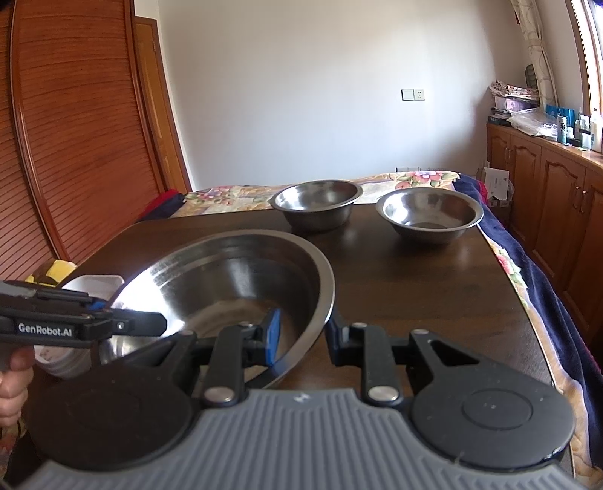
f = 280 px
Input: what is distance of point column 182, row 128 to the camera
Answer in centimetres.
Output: Roughly 219.9 cm.
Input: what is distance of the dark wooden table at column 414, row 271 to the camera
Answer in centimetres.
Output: Roughly 26.7 cm.
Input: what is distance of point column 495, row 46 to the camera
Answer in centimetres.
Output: Roughly 131.3 cm.
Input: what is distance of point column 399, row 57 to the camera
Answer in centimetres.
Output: Roughly 159.5 cm.
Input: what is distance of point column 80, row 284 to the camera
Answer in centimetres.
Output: Roughly 29.6 cm.
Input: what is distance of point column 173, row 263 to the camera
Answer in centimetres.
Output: Roughly 19.9 cm.
